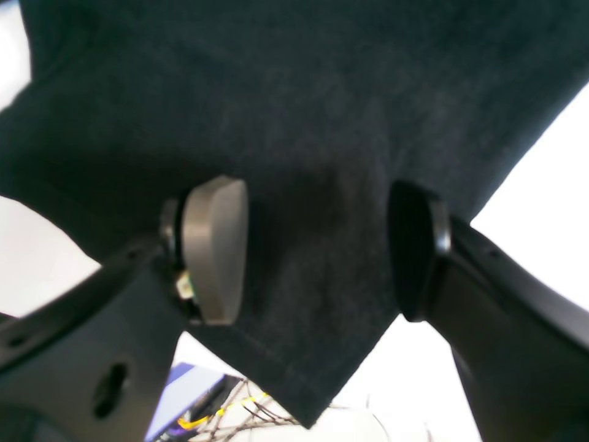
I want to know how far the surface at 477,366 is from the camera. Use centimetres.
7.0
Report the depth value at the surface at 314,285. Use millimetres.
137
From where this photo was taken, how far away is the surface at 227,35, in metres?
0.127
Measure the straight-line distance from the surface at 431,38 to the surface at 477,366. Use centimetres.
10.1
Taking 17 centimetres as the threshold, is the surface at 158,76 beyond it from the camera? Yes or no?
No
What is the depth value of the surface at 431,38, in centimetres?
10.9
